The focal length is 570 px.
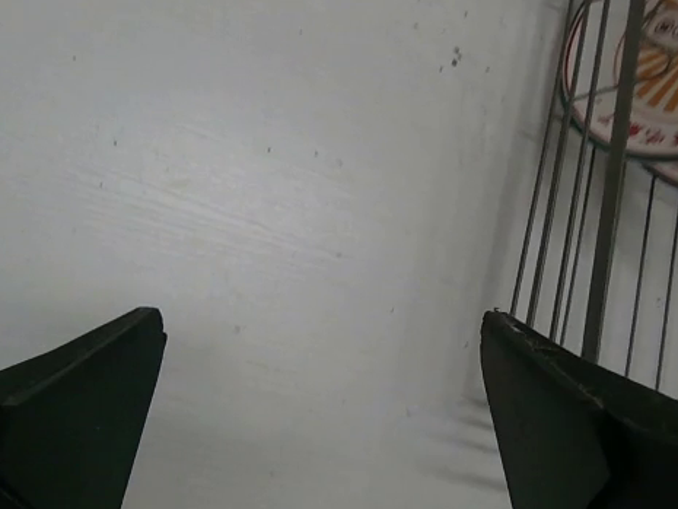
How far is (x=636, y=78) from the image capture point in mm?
369

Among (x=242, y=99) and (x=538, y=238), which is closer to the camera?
(x=242, y=99)

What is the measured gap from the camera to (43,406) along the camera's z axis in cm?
9.2

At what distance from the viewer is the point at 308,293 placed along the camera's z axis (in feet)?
1.08

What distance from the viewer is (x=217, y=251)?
0.31 m

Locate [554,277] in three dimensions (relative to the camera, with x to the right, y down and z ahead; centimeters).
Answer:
(15.0, 1.6, 39.7)

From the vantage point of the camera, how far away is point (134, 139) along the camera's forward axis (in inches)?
12.02

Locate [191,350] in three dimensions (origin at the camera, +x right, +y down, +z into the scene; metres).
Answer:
(-0.078, 0.051, 0.303)

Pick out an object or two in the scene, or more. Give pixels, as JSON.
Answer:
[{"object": "dish rack", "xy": [613, 196]}]

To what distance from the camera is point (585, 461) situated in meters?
0.09

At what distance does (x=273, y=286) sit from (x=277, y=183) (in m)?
0.06

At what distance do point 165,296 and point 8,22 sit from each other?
0.526ft

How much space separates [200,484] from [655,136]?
12.86 inches

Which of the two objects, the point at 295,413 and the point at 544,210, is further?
the point at 544,210

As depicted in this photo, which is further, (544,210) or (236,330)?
(544,210)

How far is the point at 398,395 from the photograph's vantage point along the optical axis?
34.3 cm

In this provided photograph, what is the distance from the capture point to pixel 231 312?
0.31 metres

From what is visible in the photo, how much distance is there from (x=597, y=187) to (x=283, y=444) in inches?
11.42
